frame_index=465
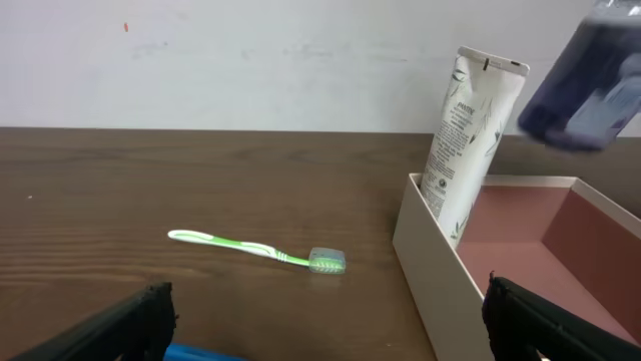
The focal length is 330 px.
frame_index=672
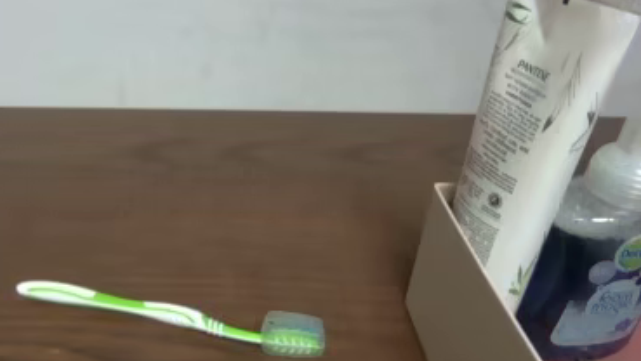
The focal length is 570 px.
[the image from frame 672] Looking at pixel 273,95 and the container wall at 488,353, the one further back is pixel 273,95.
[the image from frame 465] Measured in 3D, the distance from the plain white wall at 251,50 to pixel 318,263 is 380mm.
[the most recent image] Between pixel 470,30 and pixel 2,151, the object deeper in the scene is pixel 470,30.
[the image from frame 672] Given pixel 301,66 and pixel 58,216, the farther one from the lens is pixel 301,66.
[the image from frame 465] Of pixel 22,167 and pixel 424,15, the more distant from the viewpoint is pixel 424,15.
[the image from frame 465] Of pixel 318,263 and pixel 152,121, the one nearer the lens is pixel 318,263.
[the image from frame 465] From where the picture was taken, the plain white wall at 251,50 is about 532mm away.
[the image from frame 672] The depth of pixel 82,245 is 386mm.
